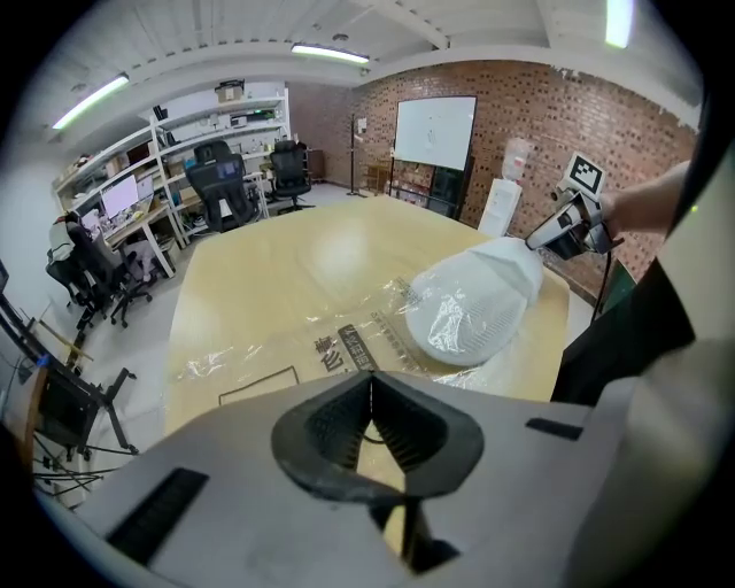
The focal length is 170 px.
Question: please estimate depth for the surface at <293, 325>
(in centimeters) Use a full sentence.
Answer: The distance from the camera to the surface at <293, 325> is 17.2 cm.

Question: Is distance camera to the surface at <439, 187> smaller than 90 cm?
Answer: No

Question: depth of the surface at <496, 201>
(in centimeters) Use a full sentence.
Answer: The camera sees the surface at <496, 201> at a depth of 161.4 cm.

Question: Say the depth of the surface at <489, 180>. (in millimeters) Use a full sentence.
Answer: In this image, the depth of the surface at <489, 180> is roughly 1783 mm.

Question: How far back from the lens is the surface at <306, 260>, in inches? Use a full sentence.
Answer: From where the picture was taken, the surface at <306, 260> is about 10.5 in away.

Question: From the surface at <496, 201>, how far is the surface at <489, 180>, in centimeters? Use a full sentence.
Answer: The surface at <489, 180> lies at a distance from the surface at <496, 201> of about 45.4 cm.

